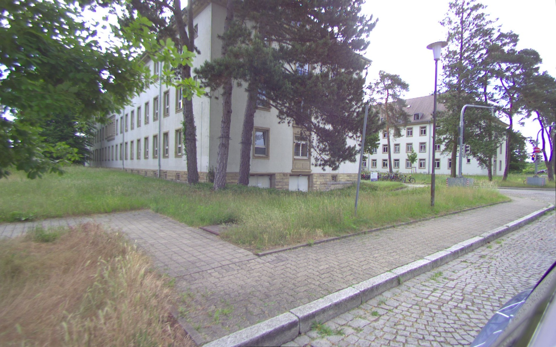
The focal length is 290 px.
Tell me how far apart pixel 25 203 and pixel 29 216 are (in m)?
0.96

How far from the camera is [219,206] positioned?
7.62 meters

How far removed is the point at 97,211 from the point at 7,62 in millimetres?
6553

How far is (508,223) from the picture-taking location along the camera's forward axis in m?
7.96

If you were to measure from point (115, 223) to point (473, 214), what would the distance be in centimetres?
1070

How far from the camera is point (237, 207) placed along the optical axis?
7.34 m

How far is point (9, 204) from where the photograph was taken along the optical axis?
7578 mm

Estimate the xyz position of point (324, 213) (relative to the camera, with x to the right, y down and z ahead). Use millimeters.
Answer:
(1145, 948, 6558)

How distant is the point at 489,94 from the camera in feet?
106

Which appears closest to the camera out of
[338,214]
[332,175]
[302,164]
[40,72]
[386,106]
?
[40,72]

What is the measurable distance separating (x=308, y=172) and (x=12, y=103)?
2214cm

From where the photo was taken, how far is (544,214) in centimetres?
1078

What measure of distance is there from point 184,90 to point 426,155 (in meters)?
67.9

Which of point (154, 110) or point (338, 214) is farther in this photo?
point (154, 110)

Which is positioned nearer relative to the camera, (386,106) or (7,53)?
(7,53)

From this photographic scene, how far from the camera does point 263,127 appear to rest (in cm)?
2105

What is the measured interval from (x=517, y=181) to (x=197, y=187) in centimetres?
4062

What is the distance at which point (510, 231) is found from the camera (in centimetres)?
764

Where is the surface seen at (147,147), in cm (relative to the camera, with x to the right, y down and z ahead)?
(-1264, -216, 2866)

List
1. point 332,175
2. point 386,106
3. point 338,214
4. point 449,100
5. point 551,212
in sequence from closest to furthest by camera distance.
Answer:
point 338,214, point 551,212, point 332,175, point 449,100, point 386,106

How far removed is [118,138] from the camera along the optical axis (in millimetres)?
39485

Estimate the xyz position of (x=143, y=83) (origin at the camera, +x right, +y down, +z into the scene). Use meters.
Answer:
(-1.60, -1.01, 3.50)

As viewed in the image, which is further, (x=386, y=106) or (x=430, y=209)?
(x=386, y=106)
